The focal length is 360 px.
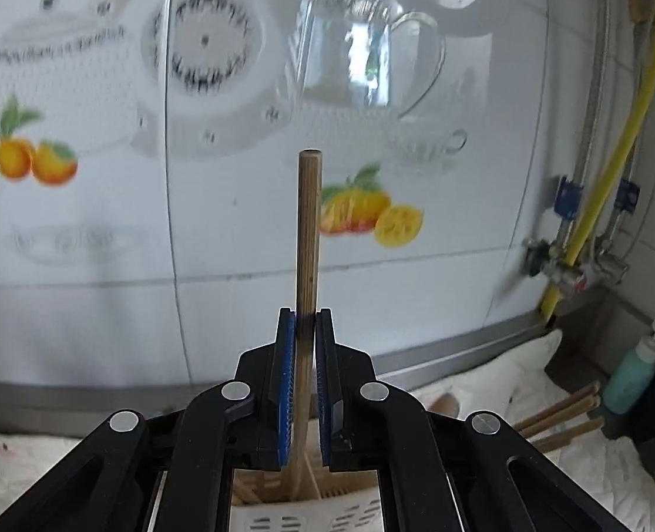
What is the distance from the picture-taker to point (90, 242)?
207 mm

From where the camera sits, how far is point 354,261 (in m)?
0.29

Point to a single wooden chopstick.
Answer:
[308,225]

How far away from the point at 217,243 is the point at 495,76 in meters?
0.27

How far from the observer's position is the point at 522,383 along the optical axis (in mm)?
453

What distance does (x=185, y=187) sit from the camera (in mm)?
215

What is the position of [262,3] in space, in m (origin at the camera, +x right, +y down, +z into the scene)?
(-0.038, -0.157, 0.174)

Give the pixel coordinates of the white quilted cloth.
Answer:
[10,465]

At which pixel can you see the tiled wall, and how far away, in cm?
(69, 260), 20.6 cm

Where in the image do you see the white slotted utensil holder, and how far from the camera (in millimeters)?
(304, 524), 214 millimeters

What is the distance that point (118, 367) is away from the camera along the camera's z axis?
0.862 feet

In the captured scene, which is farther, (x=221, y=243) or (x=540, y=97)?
(x=540, y=97)

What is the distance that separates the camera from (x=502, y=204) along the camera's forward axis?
1.063 feet

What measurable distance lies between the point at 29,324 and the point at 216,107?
226 mm

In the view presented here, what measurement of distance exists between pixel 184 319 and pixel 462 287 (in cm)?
26.8

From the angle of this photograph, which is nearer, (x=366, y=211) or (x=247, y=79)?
(x=247, y=79)

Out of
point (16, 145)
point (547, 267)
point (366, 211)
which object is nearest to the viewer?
point (16, 145)

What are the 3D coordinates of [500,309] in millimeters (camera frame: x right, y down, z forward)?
(212, 57, 407)

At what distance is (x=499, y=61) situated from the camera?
248 millimetres

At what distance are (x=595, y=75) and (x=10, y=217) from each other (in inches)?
20.08

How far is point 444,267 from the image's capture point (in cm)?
33.3
